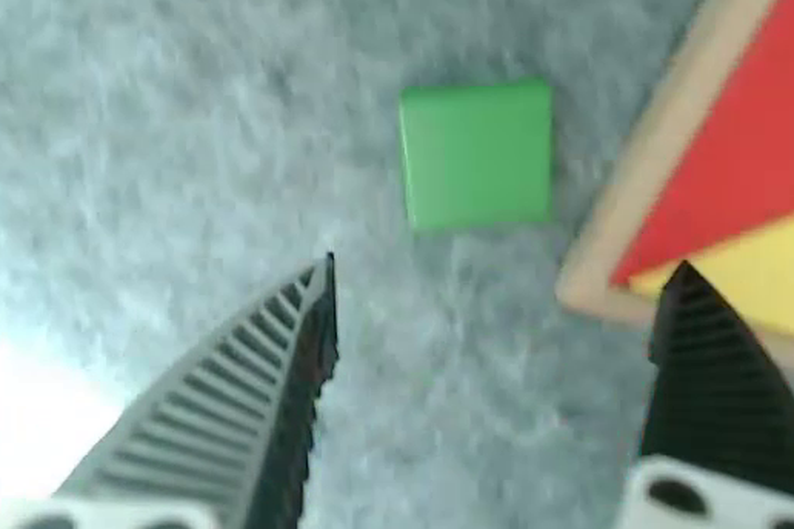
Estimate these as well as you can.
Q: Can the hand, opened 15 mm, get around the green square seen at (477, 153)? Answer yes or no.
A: no
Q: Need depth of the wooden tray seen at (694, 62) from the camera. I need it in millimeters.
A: 149
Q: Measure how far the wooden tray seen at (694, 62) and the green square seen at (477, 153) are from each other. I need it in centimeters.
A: 5.0
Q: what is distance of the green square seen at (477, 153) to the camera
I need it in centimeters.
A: 15.8
